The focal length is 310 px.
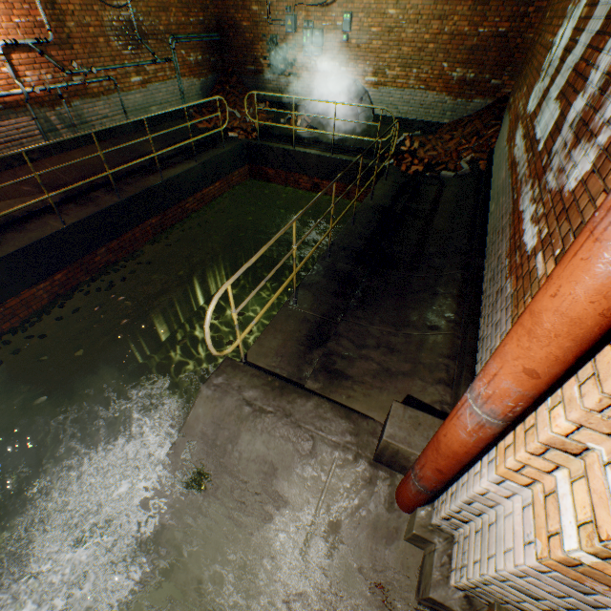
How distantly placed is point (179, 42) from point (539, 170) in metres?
10.7

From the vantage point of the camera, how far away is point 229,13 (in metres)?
9.73

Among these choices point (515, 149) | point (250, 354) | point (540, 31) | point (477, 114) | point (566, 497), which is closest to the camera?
point (566, 497)

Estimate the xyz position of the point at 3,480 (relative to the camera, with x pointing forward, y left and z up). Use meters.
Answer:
(6.19, 6.12, -3.55)

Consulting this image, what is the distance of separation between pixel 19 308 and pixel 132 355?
309 cm

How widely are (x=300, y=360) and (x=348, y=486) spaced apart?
1.46 m

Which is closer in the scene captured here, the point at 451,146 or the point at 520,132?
the point at 520,132

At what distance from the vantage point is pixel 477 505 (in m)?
1.74

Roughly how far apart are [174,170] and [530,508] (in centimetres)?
895

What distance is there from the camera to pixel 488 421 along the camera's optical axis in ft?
4.39

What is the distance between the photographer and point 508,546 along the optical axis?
146 centimetres

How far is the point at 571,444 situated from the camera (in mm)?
1153

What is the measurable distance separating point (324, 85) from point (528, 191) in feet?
29.5

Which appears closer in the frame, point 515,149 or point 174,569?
point 174,569

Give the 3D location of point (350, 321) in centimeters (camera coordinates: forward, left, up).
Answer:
(396, -59, -20)

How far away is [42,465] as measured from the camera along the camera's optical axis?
666 cm

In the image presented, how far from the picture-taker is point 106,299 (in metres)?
7.03

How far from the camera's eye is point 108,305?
7.12 m

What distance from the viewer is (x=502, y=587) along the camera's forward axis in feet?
5.20

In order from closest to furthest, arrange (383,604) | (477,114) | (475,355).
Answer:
1. (383,604)
2. (475,355)
3. (477,114)

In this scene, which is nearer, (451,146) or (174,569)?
(174,569)

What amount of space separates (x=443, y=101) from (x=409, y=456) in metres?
10.1

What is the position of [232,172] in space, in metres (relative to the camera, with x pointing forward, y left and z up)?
(9.58, 2.29, 4.18)
